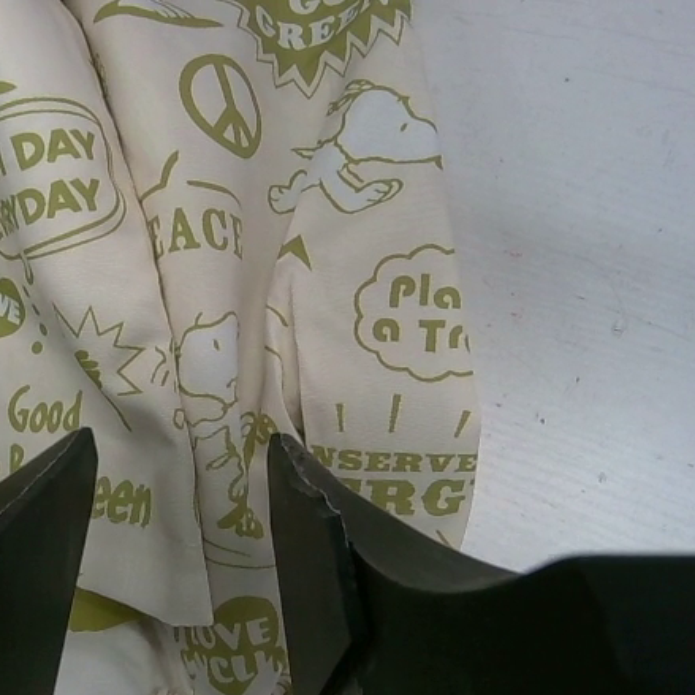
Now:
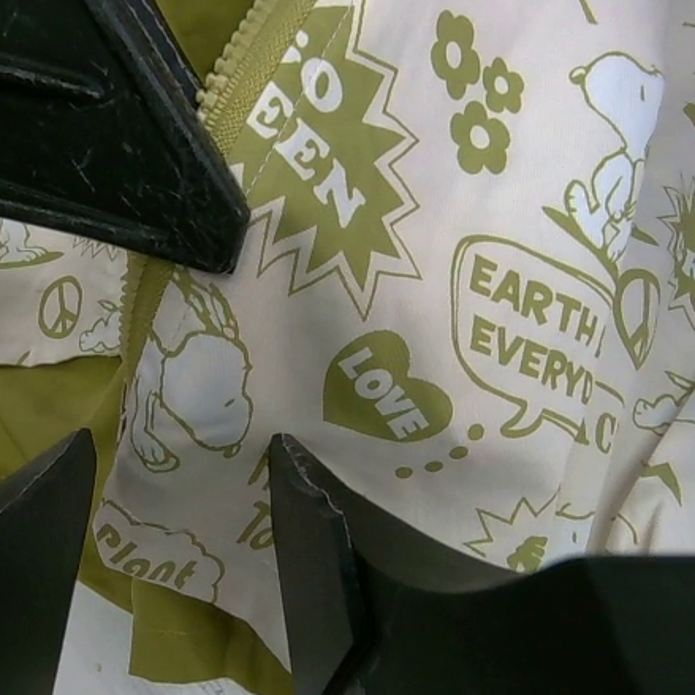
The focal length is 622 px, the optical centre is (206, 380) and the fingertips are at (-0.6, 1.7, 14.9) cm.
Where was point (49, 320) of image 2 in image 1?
out of view
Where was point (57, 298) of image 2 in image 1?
out of view
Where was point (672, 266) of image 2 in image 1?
[255, 44]
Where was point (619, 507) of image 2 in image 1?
[267, 297]
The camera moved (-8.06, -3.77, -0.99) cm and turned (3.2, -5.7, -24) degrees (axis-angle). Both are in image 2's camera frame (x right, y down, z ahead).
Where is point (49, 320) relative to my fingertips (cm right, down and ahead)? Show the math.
In image 1: out of view, so can't triangulate
Depth ≈ 29.8 cm
Right of the camera = (x - centre x) × depth / focal length = (49 - 206) × 29.8 / 622 = -7.5 cm
Down from the camera = (y - centre y) × depth / focal length = (320 - 380) × 29.8 / 622 = -2.9 cm
From the fingertips = (right, down, depth) - fingertips = (-7.5, -2.9, 29.8) - (-0.6, 1.7, 14.9) = (-6.9, -4.6, 14.9) cm
Between the fingers? no
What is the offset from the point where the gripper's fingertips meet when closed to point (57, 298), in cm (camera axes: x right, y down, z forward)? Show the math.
In image 1: out of view, so can't triangulate
Depth ≈ 29.9 cm
Right of the camera = (x - centre x) × depth / focal length = (57 - 206) × 29.9 / 622 = -7.2 cm
Down from the camera = (y - centre y) × depth / focal length = (298 - 380) × 29.9 / 622 = -3.9 cm
From the fingertips = (right, down, depth) - fingertips = (-7.2, -3.9, 29.9) - (-0.6, 1.7, 14.9) = (-6.6, -5.6, 15.0) cm
Between the fingers? no
